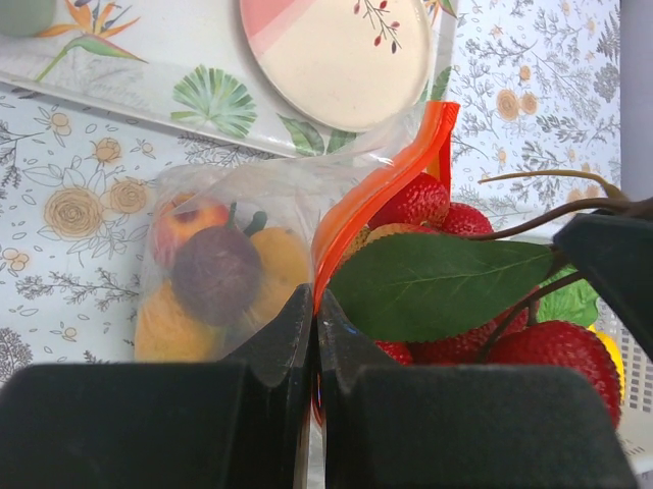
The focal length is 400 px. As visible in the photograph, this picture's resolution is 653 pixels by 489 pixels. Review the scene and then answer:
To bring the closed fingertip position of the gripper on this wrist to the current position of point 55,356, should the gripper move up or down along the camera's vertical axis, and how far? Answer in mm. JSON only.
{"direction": "down", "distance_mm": 65}

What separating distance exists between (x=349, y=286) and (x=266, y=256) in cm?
14.9

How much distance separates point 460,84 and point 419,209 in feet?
1.187

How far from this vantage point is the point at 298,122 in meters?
0.378

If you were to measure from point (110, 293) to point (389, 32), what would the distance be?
14.35 inches

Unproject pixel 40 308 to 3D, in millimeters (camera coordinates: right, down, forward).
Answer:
(-211, 45, 300)

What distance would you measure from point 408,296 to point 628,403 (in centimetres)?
57.5

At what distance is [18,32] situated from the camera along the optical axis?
0.284m

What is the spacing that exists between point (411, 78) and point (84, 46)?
0.303 m

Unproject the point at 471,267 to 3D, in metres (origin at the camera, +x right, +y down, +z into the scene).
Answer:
(0.051, 0.006, 0.133)

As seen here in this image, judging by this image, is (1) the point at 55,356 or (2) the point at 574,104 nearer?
(1) the point at 55,356

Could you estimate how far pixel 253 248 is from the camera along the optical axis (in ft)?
0.956

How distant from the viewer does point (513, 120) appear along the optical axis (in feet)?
1.664

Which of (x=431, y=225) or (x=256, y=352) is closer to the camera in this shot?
(x=256, y=352)

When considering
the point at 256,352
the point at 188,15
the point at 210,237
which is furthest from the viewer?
the point at 188,15

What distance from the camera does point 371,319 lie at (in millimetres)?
142

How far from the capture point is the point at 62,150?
0.996ft

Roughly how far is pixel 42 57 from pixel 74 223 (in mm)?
124

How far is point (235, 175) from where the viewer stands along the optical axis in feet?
1.153

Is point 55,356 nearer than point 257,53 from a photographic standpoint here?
Yes

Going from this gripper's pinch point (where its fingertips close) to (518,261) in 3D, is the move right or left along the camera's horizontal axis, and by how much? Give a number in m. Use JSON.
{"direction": "right", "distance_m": 0.066}

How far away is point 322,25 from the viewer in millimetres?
376

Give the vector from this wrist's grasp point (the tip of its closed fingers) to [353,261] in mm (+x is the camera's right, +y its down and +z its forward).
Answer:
(15, -13, 5)

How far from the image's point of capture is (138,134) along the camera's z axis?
12.83 inches

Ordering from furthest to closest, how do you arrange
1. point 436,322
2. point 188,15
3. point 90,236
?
1. point 188,15
2. point 90,236
3. point 436,322

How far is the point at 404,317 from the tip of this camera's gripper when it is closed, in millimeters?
34

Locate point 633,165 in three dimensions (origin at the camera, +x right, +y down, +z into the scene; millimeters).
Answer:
(495, -130, 621)
